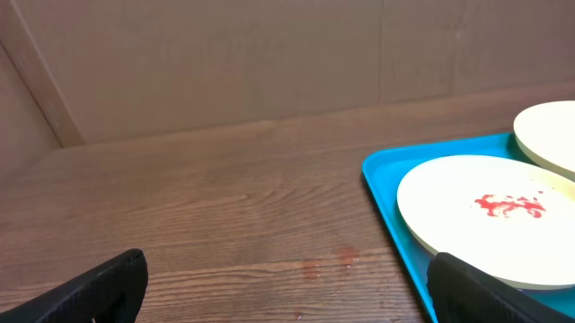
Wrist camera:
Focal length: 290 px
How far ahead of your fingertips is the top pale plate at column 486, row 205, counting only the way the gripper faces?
around 19.6 cm

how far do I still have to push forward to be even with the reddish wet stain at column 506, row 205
around 19.2 cm

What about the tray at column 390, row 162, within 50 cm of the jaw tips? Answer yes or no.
yes

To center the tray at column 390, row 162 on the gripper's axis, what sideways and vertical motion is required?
right by 14.5 cm and down by 11.1 cm

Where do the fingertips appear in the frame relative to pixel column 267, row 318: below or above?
above

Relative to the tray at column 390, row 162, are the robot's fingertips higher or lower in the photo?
lower

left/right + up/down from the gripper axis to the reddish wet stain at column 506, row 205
right by 23.8 cm and down by 10.9 cm

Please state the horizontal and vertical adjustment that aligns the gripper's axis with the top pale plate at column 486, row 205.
right by 21.9 cm and down by 11.1 cm

